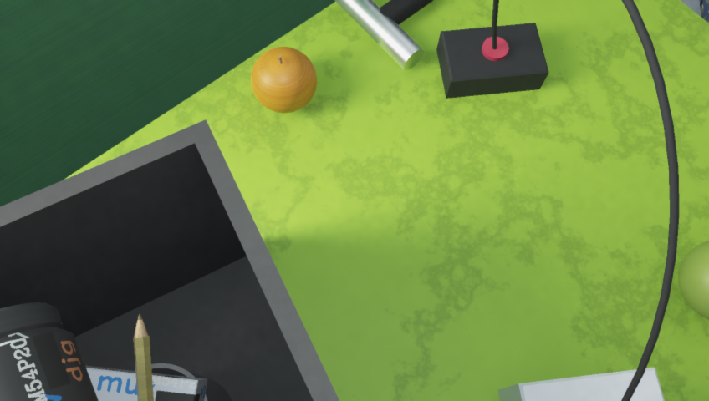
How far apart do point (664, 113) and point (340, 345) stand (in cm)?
31.1

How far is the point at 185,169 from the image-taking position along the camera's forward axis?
353 mm

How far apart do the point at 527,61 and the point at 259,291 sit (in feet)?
1.076

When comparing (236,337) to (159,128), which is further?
(159,128)

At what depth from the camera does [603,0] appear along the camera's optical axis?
0.642 m

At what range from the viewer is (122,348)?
0.505 m

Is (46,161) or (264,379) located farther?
(46,161)

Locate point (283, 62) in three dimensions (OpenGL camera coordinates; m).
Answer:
(-0.064, 0.124, -0.544)

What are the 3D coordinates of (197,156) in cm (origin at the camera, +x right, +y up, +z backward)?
(-9.0, 2.5, -34.7)

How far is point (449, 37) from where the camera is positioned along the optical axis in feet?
1.911

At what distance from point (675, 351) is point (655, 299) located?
45 mm

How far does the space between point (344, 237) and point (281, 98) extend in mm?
138

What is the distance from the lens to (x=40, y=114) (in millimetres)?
771

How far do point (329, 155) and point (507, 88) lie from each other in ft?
0.609

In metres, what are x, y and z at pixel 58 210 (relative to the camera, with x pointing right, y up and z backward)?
(-0.160, -0.005, -0.327)

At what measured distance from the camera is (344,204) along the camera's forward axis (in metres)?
0.556

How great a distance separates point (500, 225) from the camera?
1.804 feet

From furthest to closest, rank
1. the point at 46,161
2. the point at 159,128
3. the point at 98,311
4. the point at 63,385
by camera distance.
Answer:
1. the point at 46,161
2. the point at 159,128
3. the point at 98,311
4. the point at 63,385

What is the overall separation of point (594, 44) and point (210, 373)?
491 mm

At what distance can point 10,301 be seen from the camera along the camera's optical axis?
394 mm

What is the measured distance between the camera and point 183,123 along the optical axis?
58.5cm

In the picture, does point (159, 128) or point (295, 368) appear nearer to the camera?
point (295, 368)

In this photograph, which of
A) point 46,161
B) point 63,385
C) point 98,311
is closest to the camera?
point 63,385
